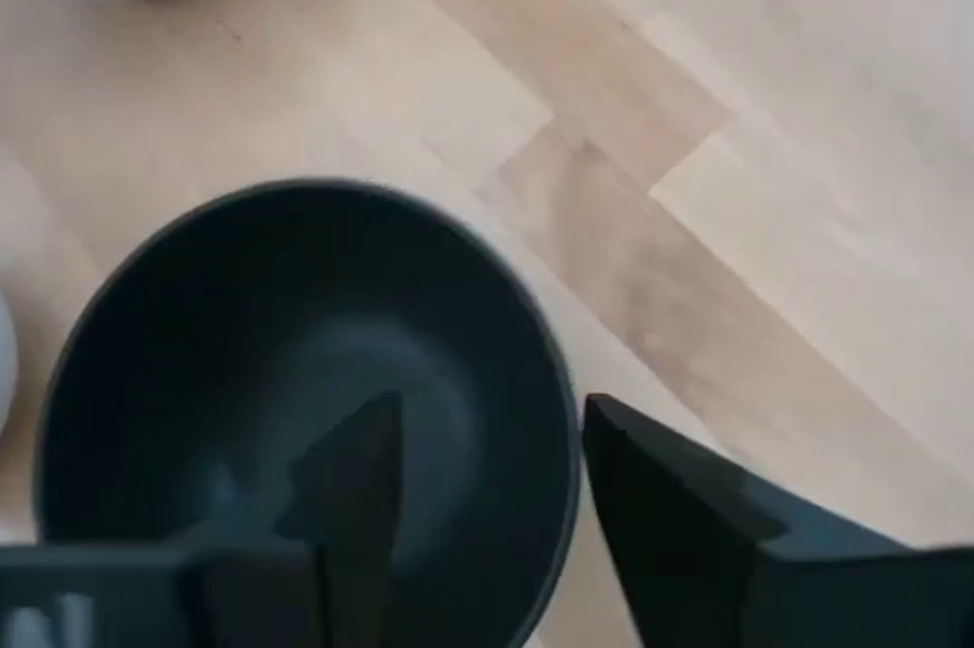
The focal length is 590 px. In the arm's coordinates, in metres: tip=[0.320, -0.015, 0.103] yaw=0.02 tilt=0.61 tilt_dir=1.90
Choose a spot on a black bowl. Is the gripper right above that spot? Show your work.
Black bowl: at (313, 295)
Going straight down, the gripper lands at: (538, 434)
Error right in the image ≈ -0.073 m
Error up in the image ≈ 0.045 m
Image right, in the arm's axes = (cos(yaw), sin(yaw)) = (cos(0.02), sin(0.02)) = (1.000, 0.020)
Image up, in the arm's axes = (-sin(yaw), cos(yaw)) = (-0.020, 1.000)
Move = error right × image right + error up × image up = -0.073 × (1.000, 0.020) + 0.045 × (-0.020, 1.000) = (-0.074, 0.044) m
Target = tip + move = (0.320, -0.015) + (-0.074, 0.044) = (0.246, 0.029) m
Distance to move = √((-0.074)² + 0.044²) = 0.086 m
Lined up (within 0.02 m)? 0.086 ≥ 0.02, so no
